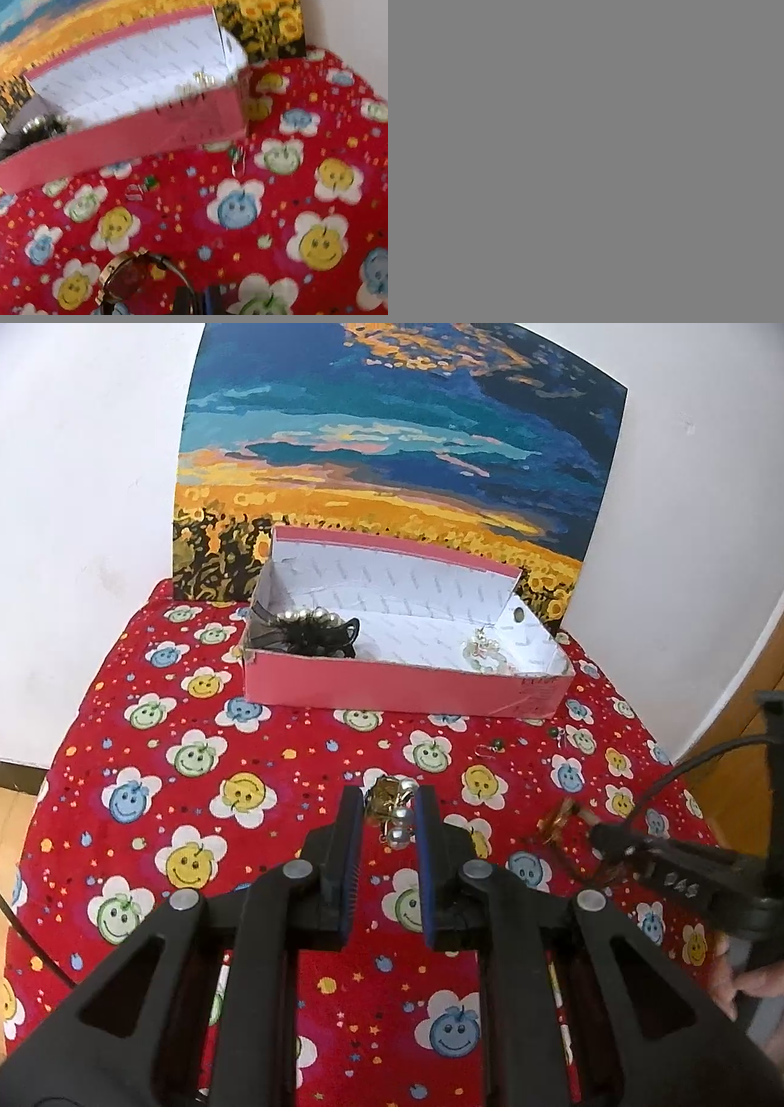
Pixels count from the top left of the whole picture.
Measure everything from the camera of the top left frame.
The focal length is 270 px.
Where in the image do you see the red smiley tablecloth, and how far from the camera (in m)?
(325, 202), 0.153 m

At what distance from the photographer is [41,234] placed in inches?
7.71

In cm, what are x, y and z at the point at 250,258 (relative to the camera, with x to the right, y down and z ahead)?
(3.2, 5.6, 14.0)

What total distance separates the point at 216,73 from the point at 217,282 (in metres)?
0.25

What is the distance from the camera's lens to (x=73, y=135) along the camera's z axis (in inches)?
8.02

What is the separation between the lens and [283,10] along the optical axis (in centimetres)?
29.3

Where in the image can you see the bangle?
(124, 285)

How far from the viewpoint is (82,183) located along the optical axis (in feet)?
0.74

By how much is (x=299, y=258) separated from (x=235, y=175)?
2.96 inches

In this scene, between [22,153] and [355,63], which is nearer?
[22,153]

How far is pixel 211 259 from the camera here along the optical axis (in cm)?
14.5

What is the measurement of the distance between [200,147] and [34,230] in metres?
0.16

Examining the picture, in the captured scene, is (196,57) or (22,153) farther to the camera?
(196,57)

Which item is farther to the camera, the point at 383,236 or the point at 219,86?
the point at 219,86

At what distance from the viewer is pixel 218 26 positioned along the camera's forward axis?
11.51 inches

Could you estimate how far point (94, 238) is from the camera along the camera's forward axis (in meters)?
0.18

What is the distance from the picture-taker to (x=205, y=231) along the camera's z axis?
161 mm

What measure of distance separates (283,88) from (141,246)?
210 mm

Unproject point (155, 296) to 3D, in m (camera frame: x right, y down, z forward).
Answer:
(-0.022, 0.077, 0.134)
